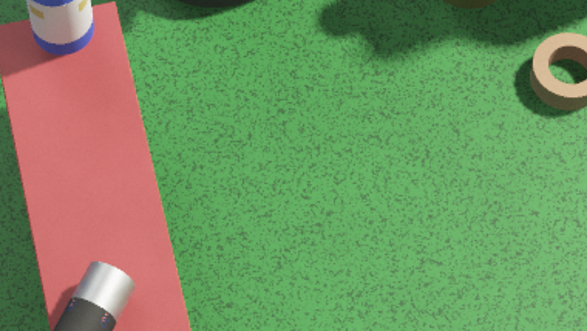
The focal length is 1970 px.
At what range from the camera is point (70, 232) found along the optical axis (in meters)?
1.276

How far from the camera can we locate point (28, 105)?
1.319 m

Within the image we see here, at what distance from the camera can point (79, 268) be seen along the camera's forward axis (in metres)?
1.265

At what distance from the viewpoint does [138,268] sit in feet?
4.151

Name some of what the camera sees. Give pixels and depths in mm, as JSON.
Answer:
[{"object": "battery", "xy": [90, 316], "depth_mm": 1214}]

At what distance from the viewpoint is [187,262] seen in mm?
1373

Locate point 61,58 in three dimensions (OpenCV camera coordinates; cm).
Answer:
(-15.8, -7.3, 133.7)

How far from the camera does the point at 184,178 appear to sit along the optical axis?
55.23 inches

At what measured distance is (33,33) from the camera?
1.337 metres

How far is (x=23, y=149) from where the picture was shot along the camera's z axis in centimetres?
130.4

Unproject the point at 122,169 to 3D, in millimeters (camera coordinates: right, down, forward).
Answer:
(-113, 3, 1298)
